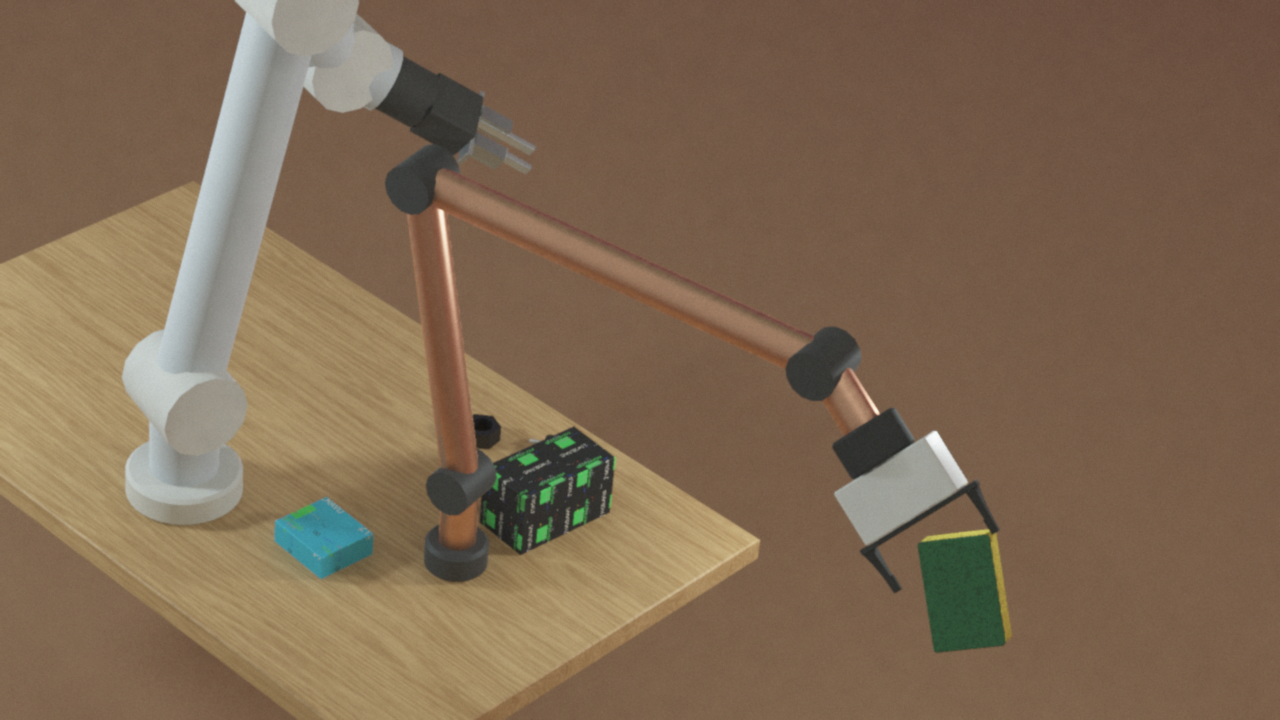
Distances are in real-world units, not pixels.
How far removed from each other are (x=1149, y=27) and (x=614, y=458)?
2.777m

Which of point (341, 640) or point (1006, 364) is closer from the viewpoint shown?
point (341, 640)

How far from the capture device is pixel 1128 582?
4300mm

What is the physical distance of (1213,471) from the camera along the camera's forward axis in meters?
4.544

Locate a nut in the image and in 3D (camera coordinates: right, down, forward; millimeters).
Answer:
[486,431], at (-175, 81, 3363)

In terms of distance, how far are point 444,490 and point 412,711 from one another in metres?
0.247

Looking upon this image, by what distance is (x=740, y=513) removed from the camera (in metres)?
4.351

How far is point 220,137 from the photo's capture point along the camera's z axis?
3.022m

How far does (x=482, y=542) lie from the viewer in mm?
3175

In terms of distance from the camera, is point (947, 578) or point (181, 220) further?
point (181, 220)

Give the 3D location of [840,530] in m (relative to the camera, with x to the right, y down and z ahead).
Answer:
(0.295, 0.250, 4.339)

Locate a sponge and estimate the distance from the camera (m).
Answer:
(964,591), 2.807 m

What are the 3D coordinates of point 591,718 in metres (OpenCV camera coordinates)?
(-0.065, 0.480, 3.956)

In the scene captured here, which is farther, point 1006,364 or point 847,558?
point 1006,364

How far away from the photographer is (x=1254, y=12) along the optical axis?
5.813m

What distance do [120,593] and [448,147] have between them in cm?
113.1

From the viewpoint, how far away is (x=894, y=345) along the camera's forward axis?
4.747 meters

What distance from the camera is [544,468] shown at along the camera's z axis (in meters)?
3.220

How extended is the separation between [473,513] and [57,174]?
202.3cm
